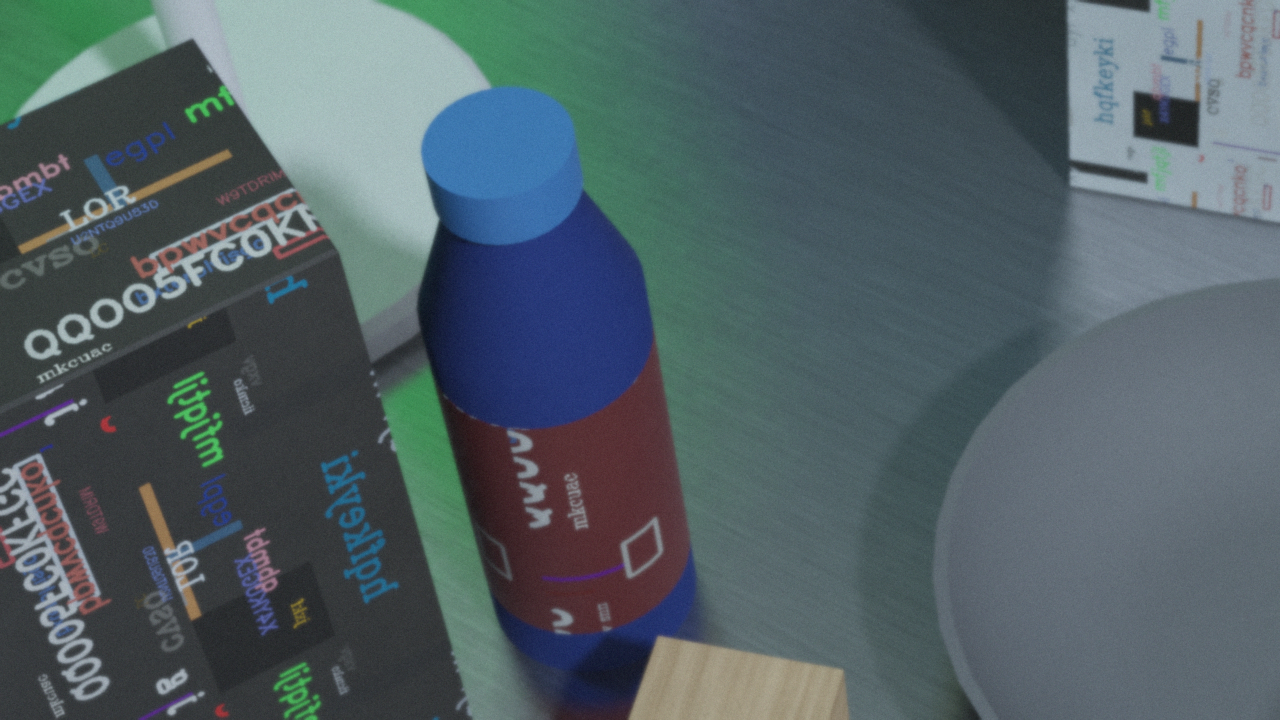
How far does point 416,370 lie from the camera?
0.752 metres

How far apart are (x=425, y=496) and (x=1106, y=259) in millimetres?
176

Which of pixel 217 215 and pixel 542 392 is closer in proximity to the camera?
pixel 217 215

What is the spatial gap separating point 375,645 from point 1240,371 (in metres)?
0.210

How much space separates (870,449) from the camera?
71.9cm

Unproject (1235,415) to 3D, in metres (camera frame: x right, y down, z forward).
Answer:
(0.136, 0.013, 0.698)

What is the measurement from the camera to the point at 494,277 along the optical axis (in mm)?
599

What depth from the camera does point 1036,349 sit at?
2.405ft

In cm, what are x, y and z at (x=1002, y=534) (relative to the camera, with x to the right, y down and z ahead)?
(8.0, 3.8, 67.4)

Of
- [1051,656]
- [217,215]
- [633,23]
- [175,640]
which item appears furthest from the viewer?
[633,23]

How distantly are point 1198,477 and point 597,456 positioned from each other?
0.490 ft

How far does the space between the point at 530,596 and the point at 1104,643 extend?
0.414 feet

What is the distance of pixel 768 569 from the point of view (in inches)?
27.58

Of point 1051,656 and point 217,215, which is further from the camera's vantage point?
point 1051,656

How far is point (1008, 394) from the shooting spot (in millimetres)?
681

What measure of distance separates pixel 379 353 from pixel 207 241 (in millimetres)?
199

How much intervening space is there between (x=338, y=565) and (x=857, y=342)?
0.180m

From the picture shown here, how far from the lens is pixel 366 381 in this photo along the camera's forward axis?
57.5 cm

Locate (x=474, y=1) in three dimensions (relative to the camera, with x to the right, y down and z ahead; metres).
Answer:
(-0.045, -0.098, 0.834)

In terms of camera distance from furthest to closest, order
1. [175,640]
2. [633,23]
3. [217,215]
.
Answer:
[633,23]
[175,640]
[217,215]

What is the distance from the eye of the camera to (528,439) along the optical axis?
2.047 ft

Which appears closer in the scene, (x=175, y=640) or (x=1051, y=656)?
(x=175, y=640)

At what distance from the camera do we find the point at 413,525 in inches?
24.03
